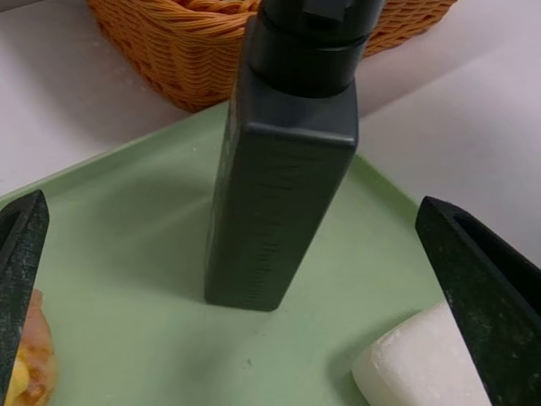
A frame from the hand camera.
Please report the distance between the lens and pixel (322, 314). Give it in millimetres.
221 mm
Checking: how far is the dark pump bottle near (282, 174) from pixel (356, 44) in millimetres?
40 mm
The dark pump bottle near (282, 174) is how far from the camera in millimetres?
149 mm
